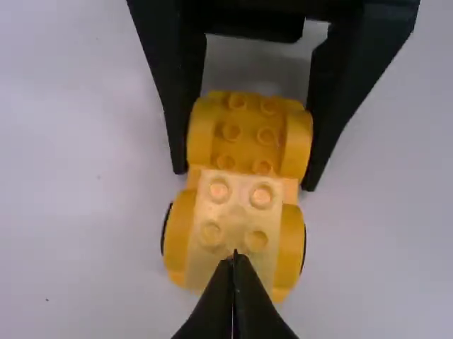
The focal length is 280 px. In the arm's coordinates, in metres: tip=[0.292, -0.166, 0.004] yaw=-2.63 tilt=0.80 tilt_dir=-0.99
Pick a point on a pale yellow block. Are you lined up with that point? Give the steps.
Pale yellow block: at (228, 236)
Where the gripper would land if lowered vertically: (239, 271)
Error right in the image ≈ -0.002 m
Error up in the image ≈ 0.013 m
Image right, in the arm's axes = (cos(yaw), sin(yaw)) = (cos(-2.63), sin(-2.63)) = (-0.872, -0.490)
Image up, in the arm's axes = (-sin(yaw), cos(yaw)) = (0.490, -0.872)
Move = error right × image right + error up × image up = -0.002 × (-0.872, -0.490) + 0.013 × (0.490, -0.872) = (0.008, -0.010) m
Goal = tip + move = (0.292, -0.166) + (0.008, -0.010) = (0.300, -0.176) m
Distance to move = √(0.008² + (-0.010)²) = 0.013 m
Lined up (within 0.02 m)? 0.013 < 0.02, so yes
